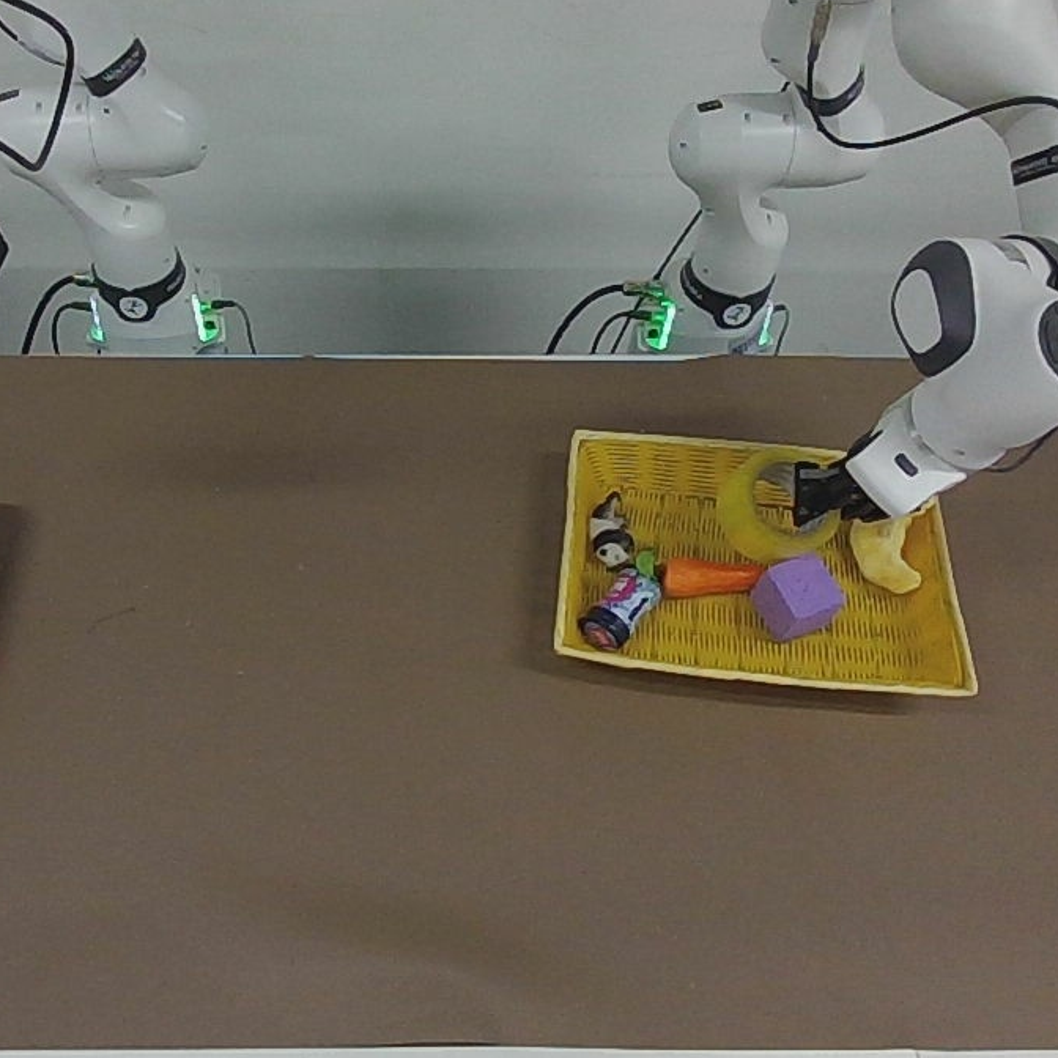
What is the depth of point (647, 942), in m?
0.83
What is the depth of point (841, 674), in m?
0.97
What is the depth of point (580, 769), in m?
0.92
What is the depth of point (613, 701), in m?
0.96
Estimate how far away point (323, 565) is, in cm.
105.8
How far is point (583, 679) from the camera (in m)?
0.98
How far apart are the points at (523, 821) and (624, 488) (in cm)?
40.8
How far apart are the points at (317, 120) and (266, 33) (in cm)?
16.5
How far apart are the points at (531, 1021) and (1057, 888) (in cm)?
49.2
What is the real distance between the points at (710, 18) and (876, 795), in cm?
123.2
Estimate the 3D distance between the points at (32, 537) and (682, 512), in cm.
72.9
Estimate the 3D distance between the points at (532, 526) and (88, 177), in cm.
66.8
